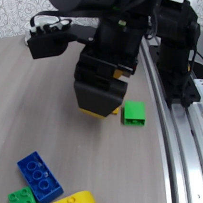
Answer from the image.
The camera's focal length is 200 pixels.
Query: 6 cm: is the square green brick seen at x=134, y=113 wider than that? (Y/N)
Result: N
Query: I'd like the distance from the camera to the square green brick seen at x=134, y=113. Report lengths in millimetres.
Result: The camera is 289 mm from the square green brick seen at x=134, y=113.
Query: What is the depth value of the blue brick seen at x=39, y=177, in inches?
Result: Close to 9.1 in.
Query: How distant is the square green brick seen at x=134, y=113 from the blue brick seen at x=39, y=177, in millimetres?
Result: About 162 mm apart.
